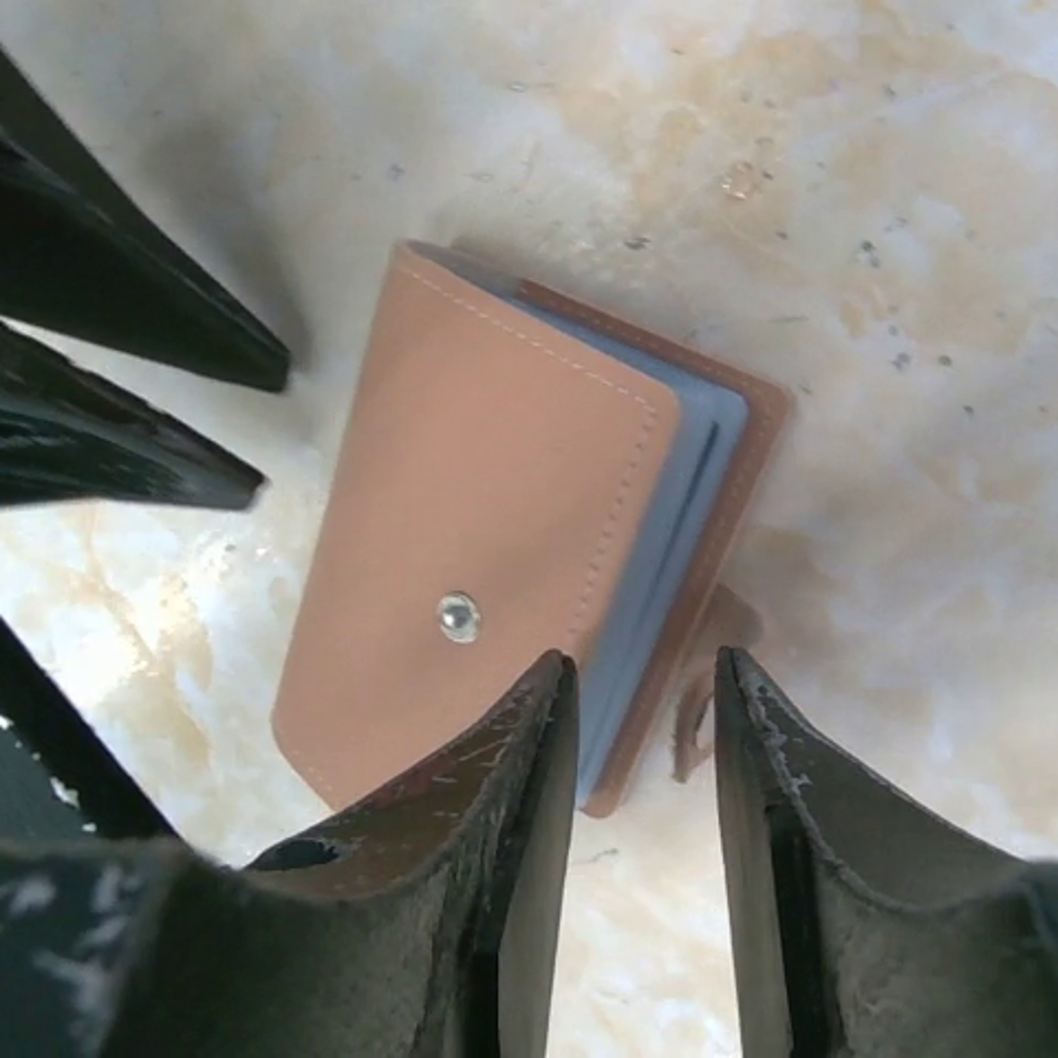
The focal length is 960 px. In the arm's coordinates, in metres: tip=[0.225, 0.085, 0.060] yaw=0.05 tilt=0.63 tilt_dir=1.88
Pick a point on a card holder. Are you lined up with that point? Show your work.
Card holder: at (556, 441)
Where the gripper would land if lowered straight down: (694, 576)
Gap right in the picture ≈ -0.016 m
Gap up in the picture ≈ 0.034 m
Picture right, in the arm's axes = (cos(yaw), sin(yaw)) = (cos(0.05), sin(0.05)) = (0.999, 0.050)
Picture up, in the arm's axes = (-sin(yaw), cos(yaw)) = (-0.050, 0.999)
Move = gap right × picture right + gap up × picture up = -0.016 × (0.999, 0.050) + 0.034 × (-0.050, 0.999) = (-0.018, 0.033) m
Goal = tip + move = (0.225, 0.085) + (-0.018, 0.033) = (0.207, 0.118) m
Length of the move = √((-0.018)² + 0.033²) = 0.038 m
Lined up (within 0.02 m)? 0.038 ≥ 0.02, so no
